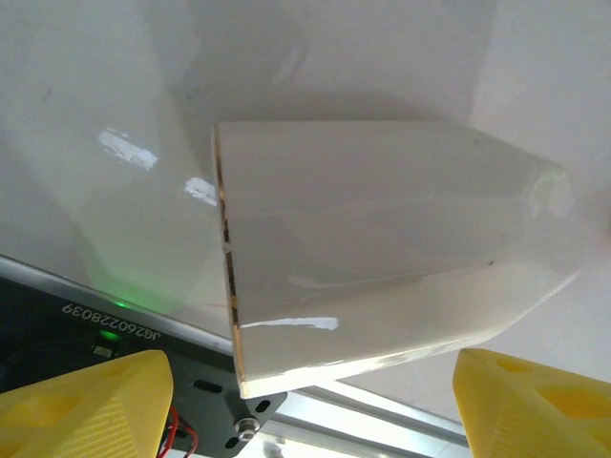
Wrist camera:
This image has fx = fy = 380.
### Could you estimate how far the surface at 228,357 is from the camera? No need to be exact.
Around 20 centimeters

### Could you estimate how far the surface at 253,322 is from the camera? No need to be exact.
Around 8 centimeters

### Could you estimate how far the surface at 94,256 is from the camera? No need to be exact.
Around 16 centimeters

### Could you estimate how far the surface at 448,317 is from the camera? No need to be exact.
Around 10 centimeters

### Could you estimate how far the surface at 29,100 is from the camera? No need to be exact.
Around 13 centimeters

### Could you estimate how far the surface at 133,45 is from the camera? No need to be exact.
Around 13 centimeters

